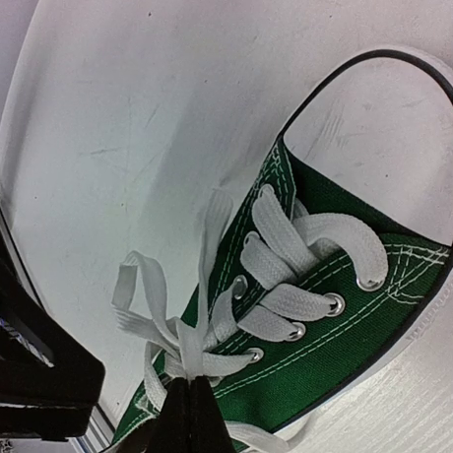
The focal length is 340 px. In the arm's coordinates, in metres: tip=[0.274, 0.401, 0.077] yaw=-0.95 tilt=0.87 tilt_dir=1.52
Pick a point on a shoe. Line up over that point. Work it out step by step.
Shoe: pixel (347, 245)
Where the gripper would land: (248, 361)
Gap right in the picture ≈ 0.033 m
Gap up in the picture ≈ 0.043 m
Picture right, in the arm's axes = (cos(yaw), sin(yaw)) = (cos(-0.95), sin(-0.95)) = (0.582, -0.813)
Picture up, in the arm's axes = (-sin(yaw), cos(yaw)) = (0.813, 0.582)
Move = gap right × picture right + gap up × picture up = 0.033 × (0.582, -0.813) + 0.043 × (0.813, 0.582) = (0.054, -0.002) m
New position = tip + move = (0.274, 0.401) + (0.054, -0.002) = (0.328, 0.399) m
Distance to move = √(0.054² + (-0.002)²) = 0.054 m
Lined up before the move (within 0.02 m)? 0.054 ≥ 0.02, so no
